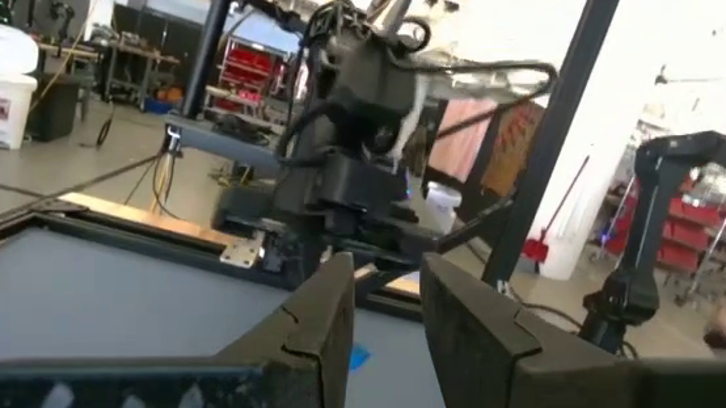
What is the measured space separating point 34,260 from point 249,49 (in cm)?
397.4

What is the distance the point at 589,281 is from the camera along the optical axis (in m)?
4.182

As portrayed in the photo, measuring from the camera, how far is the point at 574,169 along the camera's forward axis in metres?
3.768

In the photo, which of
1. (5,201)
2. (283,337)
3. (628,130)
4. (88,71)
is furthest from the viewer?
(88,71)

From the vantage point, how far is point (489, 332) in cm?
6.6

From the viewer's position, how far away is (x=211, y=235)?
2.449 feet

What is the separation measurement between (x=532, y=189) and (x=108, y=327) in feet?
2.049

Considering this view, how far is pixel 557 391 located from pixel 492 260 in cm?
69.3

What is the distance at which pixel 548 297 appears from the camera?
346.0 centimetres

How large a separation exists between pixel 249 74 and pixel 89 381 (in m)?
4.442

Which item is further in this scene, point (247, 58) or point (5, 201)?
point (247, 58)

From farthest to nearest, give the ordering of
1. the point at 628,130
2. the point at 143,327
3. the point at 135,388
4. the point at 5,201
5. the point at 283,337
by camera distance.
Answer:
the point at 628,130 > the point at 5,201 > the point at 143,327 > the point at 283,337 > the point at 135,388

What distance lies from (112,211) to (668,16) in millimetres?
4437

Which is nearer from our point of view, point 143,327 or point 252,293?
point 143,327

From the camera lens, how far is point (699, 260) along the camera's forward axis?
4443 millimetres

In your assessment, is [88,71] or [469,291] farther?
[88,71]

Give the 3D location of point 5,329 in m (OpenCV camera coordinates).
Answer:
(-0.353, 0.124, 0.406)

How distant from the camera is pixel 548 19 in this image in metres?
4.151

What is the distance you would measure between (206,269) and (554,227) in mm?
3768

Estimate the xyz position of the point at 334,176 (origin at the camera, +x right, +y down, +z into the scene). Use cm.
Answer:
(-2.1, -2.0, 31.5)

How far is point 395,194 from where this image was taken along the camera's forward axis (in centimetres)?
32.4

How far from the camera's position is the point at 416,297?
2.491 feet

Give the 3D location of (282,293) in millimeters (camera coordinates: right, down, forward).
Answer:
(-125, 138, 658)
